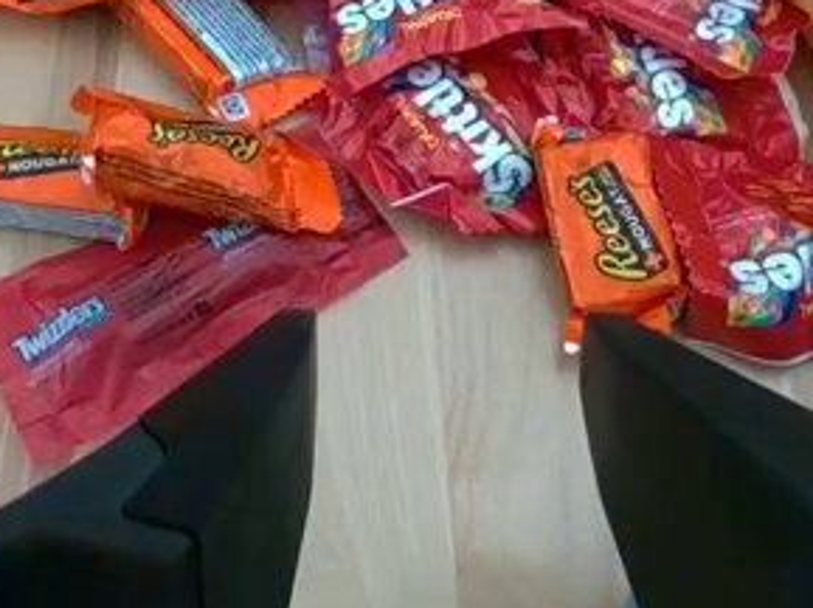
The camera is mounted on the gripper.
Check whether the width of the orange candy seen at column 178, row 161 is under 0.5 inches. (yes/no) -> no
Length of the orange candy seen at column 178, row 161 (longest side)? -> 2.8 inches
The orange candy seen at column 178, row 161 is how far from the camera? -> 9.4 inches
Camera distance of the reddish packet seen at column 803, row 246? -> 9.5 inches
